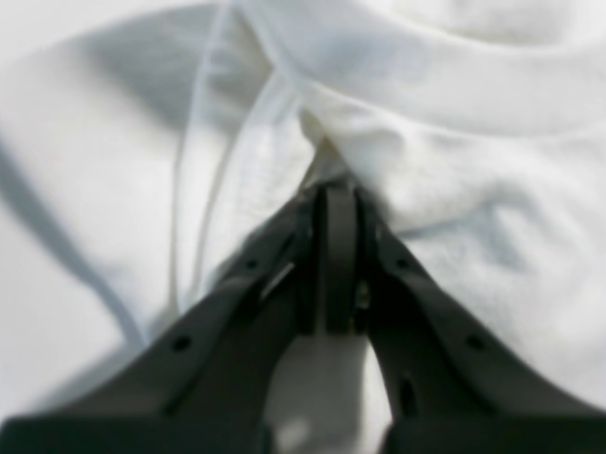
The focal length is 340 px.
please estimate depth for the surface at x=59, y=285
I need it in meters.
The surface at x=59, y=285 sits about 0.088 m away.
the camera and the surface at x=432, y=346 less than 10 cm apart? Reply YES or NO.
YES
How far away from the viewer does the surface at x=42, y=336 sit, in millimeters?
About 84 mm from the camera.
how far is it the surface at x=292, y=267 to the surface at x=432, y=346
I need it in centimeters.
Close to 3.9 cm.
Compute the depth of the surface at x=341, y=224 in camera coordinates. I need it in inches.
The surface at x=341, y=224 sits about 3.8 in away.
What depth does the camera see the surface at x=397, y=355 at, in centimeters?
It's roughly 8.0 cm from the lens.
